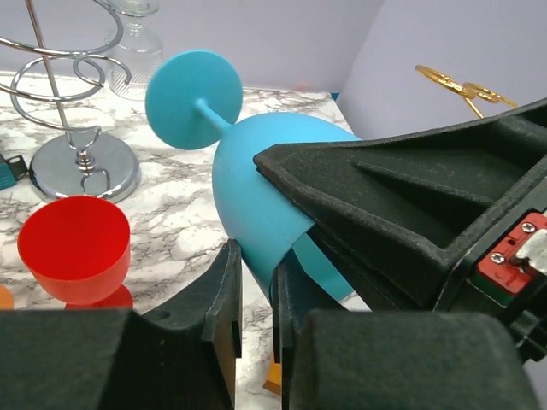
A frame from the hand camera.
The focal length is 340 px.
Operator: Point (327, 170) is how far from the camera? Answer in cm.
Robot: It's 11.6 cm away.
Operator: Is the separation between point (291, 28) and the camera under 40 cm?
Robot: No
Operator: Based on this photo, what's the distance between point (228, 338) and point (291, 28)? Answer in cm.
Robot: Close to 72.8 cm.
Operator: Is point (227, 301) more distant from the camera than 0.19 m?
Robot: No
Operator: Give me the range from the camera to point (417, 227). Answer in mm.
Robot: Looks like 96 mm.
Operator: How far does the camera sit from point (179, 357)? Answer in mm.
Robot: The depth is 49 mm.
